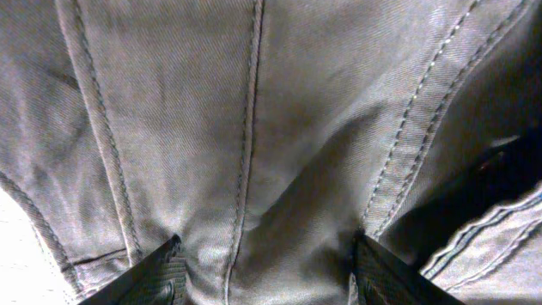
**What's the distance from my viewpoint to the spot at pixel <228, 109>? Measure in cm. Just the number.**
7.9

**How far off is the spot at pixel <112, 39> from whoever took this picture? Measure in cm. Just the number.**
7.1

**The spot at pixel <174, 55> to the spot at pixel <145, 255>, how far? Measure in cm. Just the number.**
7.0

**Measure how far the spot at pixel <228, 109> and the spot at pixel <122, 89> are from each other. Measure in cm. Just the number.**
3.0

